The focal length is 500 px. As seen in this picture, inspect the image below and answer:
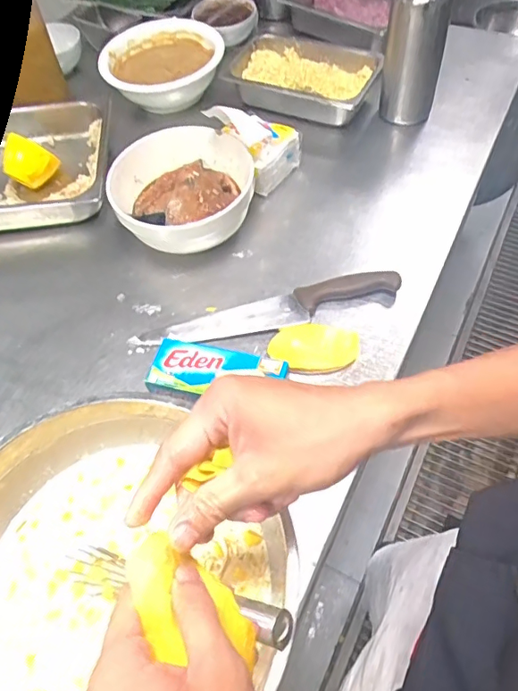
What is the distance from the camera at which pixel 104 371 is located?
0.641 metres

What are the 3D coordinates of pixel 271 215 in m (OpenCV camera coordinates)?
(0.018, -0.199, 0.772)

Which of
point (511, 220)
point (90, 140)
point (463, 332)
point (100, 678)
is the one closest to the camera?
point (100, 678)

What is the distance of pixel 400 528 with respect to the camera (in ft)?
4.105

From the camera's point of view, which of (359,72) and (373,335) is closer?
(373,335)

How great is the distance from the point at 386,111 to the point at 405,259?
0.326 metres

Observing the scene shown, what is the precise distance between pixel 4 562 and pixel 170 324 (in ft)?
1.072

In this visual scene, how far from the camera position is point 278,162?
2.526 ft

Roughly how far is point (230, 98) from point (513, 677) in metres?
0.895

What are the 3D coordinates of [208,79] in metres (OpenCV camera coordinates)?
(-0.087, -0.459, 0.871)

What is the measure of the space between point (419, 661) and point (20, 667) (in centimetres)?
32.7

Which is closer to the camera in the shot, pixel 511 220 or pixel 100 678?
pixel 100 678

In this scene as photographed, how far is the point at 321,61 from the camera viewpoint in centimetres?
89.7

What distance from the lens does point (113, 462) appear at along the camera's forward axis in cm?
51.0

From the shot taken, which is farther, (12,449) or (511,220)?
(511,220)

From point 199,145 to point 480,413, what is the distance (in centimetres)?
61.4

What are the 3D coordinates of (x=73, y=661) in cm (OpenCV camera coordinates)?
(-15.5, 26.4, 42.2)

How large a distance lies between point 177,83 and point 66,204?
0.311 meters

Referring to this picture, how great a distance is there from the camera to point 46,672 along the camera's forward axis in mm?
420

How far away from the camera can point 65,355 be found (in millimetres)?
656

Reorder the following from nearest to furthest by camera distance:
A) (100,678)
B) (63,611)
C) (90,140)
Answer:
(100,678) < (63,611) < (90,140)

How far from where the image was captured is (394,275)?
2.186ft

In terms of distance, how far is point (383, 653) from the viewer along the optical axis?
1.480 ft
